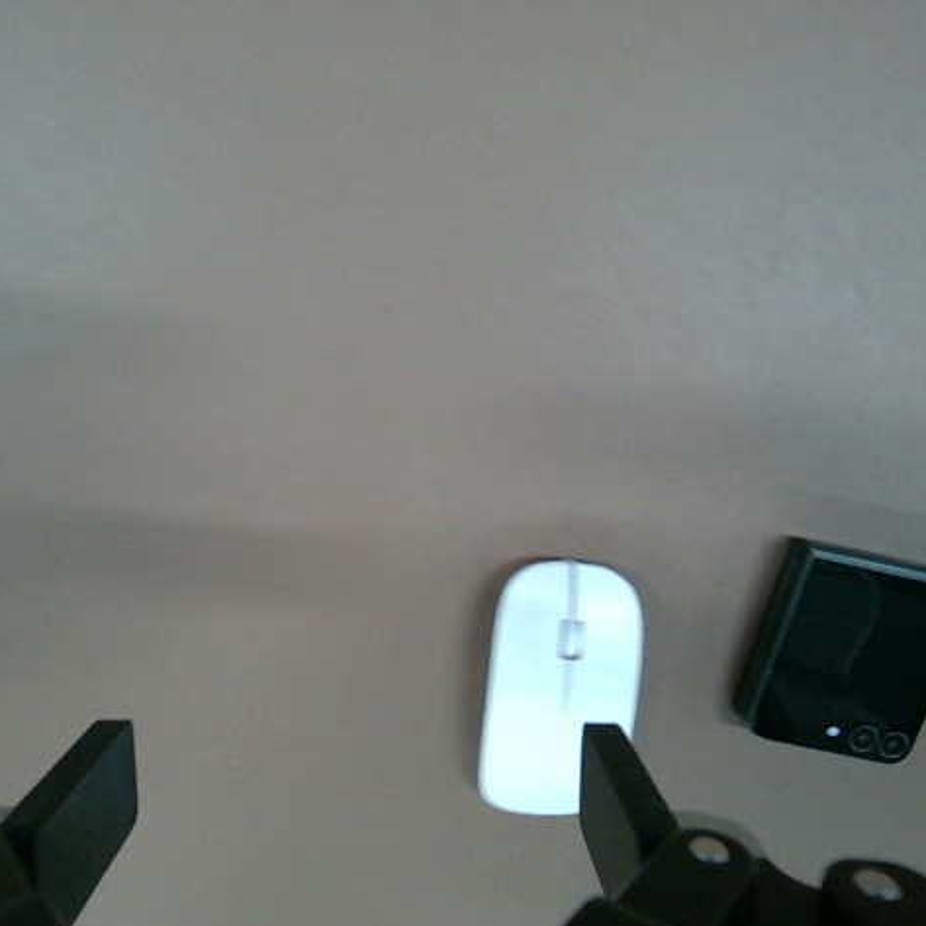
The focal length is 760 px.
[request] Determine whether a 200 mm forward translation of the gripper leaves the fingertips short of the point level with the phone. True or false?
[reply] false
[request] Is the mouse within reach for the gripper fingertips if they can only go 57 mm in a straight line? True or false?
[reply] false
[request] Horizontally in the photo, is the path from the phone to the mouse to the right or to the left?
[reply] left
